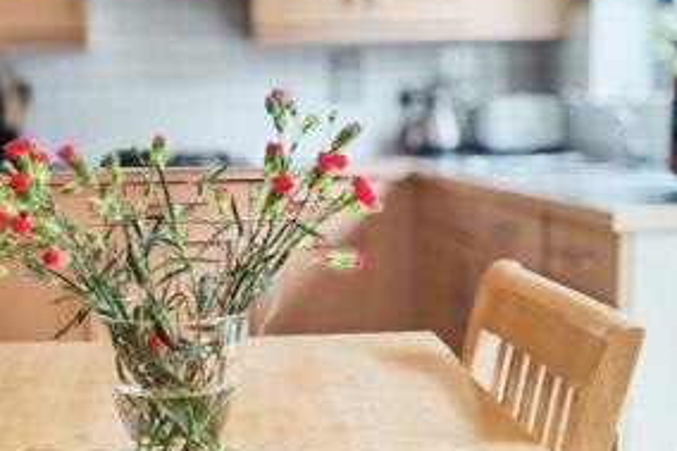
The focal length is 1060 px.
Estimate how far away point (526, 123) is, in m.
3.83
